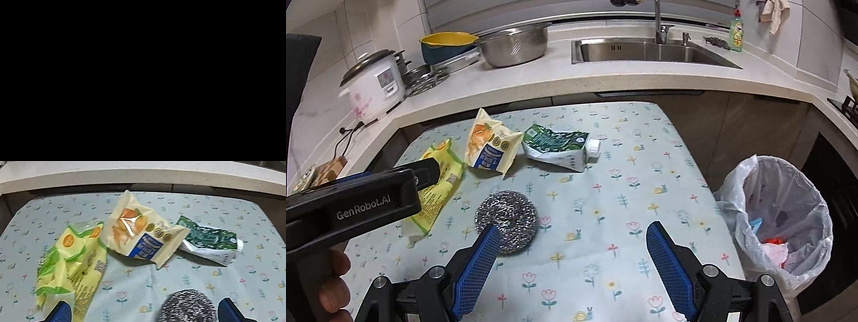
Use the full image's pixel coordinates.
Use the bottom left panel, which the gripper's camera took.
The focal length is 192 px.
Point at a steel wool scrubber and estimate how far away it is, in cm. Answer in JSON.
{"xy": [187, 318], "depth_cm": 21.8}
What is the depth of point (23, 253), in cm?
34.1
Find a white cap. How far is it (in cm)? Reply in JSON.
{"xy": [240, 245], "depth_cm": 31.0}
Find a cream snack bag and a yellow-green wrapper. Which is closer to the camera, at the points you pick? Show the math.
Cream snack bag: pixel (142, 234), depth: about 29.8 cm
Yellow-green wrapper: pixel (71, 271), depth: about 22.3 cm
Comparison: 22.3 < 29.8
Answer: yellow-green wrapper
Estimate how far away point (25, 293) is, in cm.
27.6
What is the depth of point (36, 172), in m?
0.44
